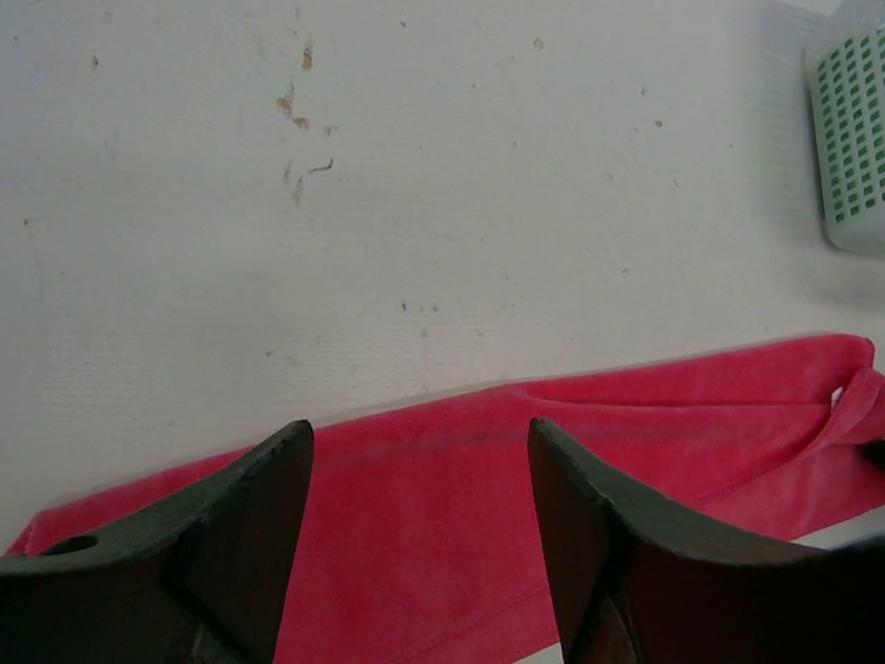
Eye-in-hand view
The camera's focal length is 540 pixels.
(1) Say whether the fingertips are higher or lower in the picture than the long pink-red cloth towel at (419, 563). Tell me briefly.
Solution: The fingertips are higher in the picture.
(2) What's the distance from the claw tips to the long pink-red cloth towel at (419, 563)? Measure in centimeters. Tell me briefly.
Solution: Approximately 16.3 cm.
